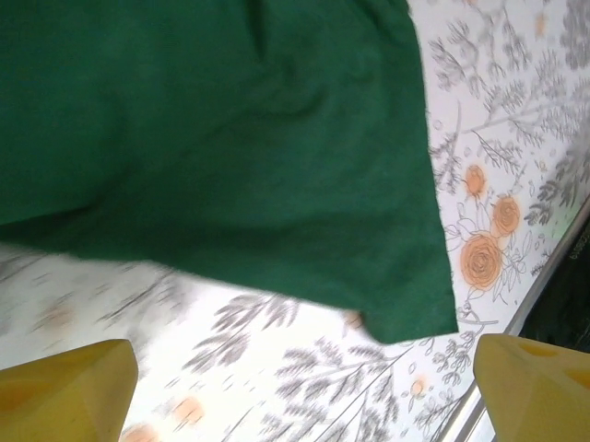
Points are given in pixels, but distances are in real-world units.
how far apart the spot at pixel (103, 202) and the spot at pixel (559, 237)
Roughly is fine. About 13 inches, straight-line.
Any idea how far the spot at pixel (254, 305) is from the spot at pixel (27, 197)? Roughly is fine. Straight line: 4 inches.
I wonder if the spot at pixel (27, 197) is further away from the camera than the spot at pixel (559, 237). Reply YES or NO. NO.
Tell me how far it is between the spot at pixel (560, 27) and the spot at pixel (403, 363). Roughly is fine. roughly 12 inches
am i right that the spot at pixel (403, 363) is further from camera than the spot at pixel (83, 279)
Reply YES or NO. YES.
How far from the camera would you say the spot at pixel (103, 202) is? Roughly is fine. That's 6 inches.
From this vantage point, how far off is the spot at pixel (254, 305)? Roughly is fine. 7 inches from the camera.
